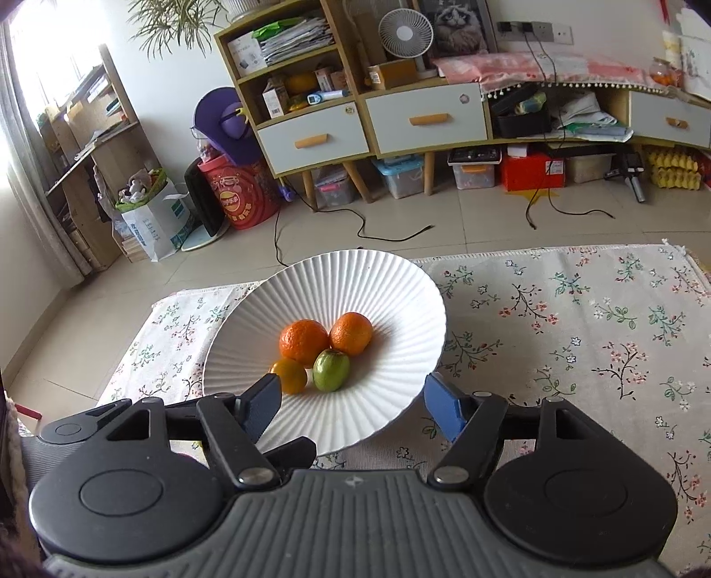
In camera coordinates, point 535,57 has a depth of 693mm.
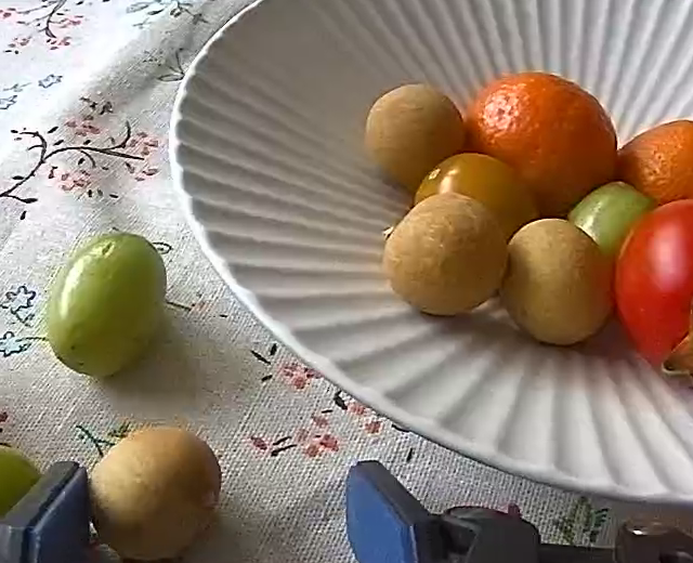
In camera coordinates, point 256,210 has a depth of 174mm.
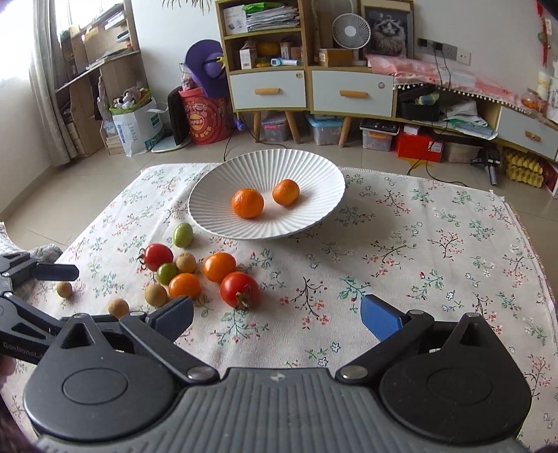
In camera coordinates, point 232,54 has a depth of 1004mm.
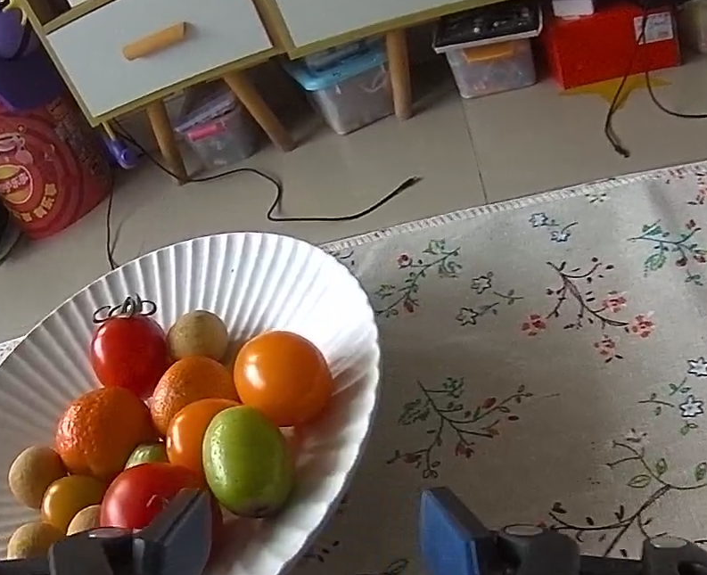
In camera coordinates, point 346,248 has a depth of 330mm.
